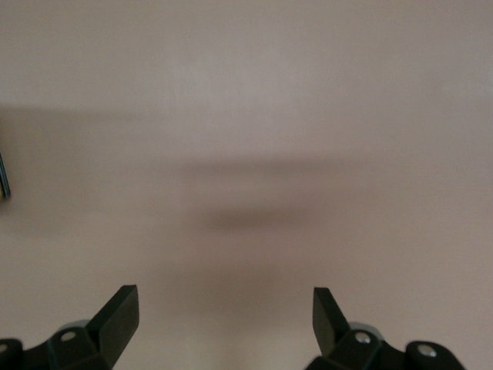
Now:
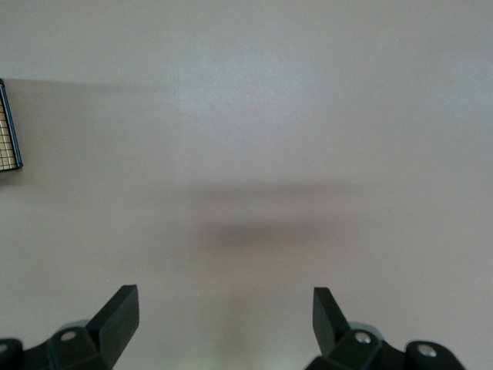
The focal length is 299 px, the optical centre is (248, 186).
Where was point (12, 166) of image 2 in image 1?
[0, 196]
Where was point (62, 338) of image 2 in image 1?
on the gripper
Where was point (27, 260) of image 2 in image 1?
[17, 289]
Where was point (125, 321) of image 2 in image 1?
on the gripper
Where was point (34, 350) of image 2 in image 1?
on the gripper
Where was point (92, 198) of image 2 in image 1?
[86, 228]
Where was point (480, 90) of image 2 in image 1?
[479, 123]
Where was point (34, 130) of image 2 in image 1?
[23, 158]
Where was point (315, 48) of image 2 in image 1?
[317, 78]
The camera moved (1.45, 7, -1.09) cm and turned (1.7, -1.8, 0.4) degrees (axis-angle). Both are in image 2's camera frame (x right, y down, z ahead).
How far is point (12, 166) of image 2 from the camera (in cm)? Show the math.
Match in image 1: (0, 196)
Lens distortion: small
With the camera's turn undone = (0, 196) rotated by (-1.7, 1.8, -0.4) degrees = (15, 206)
Shift in y = 206 − 166 = 40 px
Pixels from centre = 206 − 186 = 20 px
Depth = (focal length × move down − pixels from centre × move ahead) ÷ shift = (299 × 7 − 20 × (-1.09)) ÷ 40 = (2093 − (-21.8)) ÷ 40 = 2114.8 ÷ 40 = 52.9 cm
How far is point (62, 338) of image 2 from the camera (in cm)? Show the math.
Match in image 1: it moves with the camera, so can't triangulate
Estimated depth ≈ 10.4 cm
